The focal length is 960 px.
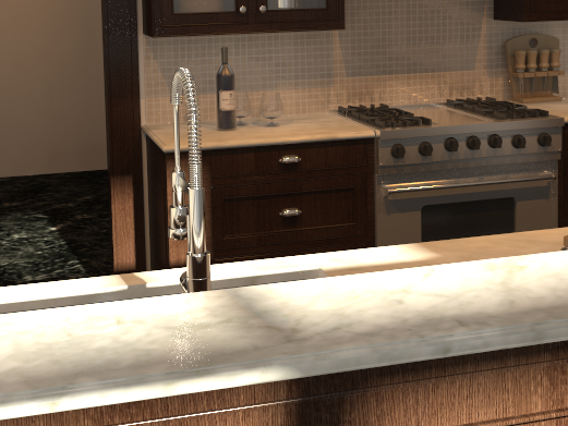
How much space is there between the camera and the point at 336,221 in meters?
4.31

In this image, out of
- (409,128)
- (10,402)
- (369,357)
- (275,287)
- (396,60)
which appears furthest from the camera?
(396,60)

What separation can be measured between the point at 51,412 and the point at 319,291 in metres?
0.50

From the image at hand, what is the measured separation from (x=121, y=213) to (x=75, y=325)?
3185mm

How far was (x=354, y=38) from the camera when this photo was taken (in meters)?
4.76

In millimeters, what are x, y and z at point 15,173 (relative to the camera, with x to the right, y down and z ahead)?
(-2201, -320, 7912)

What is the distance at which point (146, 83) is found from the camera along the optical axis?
4.51 m

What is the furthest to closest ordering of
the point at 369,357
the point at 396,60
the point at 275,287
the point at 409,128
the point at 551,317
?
the point at 396,60 → the point at 409,128 → the point at 275,287 → the point at 551,317 → the point at 369,357

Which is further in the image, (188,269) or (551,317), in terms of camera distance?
(188,269)

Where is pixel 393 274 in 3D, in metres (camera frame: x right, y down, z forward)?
(0.19, 0.10, 1.68)

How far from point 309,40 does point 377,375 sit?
346cm

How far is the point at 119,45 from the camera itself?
4429 millimetres

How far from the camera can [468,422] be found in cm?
147

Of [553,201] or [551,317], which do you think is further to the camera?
[553,201]

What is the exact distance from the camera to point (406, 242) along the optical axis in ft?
14.4

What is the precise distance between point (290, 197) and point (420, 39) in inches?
48.5

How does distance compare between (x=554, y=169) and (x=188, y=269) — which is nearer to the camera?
(x=188, y=269)

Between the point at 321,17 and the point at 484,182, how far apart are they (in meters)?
1.05

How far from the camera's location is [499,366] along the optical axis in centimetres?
146

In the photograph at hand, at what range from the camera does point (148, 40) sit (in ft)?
14.7

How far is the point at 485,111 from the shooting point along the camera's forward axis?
4663mm

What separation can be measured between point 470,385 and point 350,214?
2.87 m

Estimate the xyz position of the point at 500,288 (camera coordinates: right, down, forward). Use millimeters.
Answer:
(350, 118, 1603)
